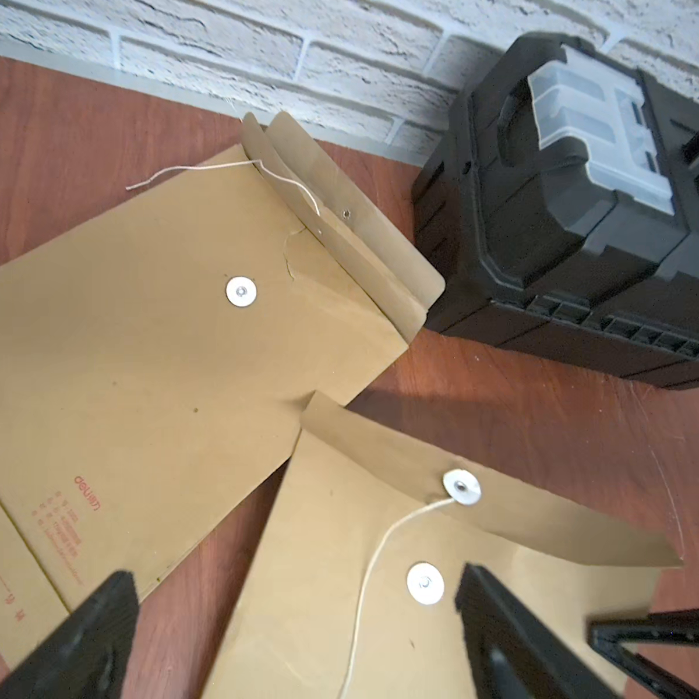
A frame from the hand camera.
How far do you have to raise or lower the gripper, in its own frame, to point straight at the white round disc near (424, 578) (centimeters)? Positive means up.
-16.0
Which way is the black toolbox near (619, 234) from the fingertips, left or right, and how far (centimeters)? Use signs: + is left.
-21.6
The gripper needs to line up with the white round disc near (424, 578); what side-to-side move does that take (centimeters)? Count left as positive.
-8.5
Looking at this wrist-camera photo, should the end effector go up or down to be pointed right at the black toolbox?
up
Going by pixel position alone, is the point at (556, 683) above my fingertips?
No.
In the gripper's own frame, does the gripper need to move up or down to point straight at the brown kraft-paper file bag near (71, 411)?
down
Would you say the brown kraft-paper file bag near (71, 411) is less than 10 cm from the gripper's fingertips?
No.
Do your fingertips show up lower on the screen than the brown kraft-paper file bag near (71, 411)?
Yes.
